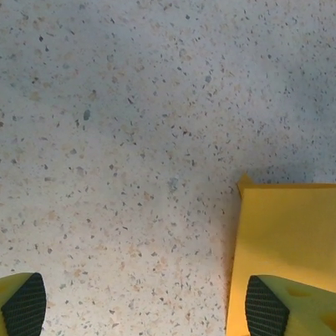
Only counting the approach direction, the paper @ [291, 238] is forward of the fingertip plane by 3.9in.
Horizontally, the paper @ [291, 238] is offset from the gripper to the right.
